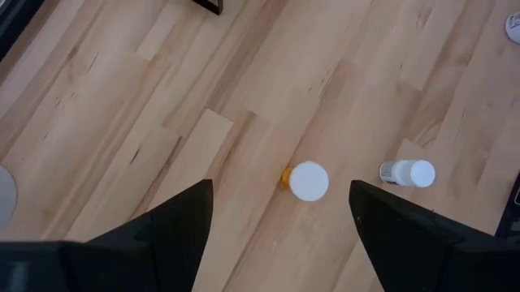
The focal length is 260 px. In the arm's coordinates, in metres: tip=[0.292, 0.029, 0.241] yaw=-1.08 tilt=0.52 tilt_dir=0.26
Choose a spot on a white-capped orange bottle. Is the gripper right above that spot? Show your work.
White-capped orange bottle: pixel (306, 181)
Spot straight below the gripper: (245, 191)
Gap right in the picture ≈ 0.064 m
Gap up in the picture ≈ 0.011 m
Picture right, in the arm's axes = (cos(yaw), sin(yaw)) = (cos(-1.08), sin(-1.08)) = (0.471, -0.882)
Picture up, in the arm's axes = (-sin(yaw), cos(yaw)) = (0.882, 0.471)
Move = gap right * picture right + gap up * picture up = 0.064 * (0.471, -0.882) + 0.011 * (0.882, 0.471) = (0.040, -0.051) m
New position = tip + move = (0.292, 0.029) + (0.040, -0.051) = (0.332, -0.022) m
Distance to move = sqrt(0.040^2 + (-0.051)^2) = 0.065 m
Lined up (within 0.02 m)? 0.065 >= 0.02, so no
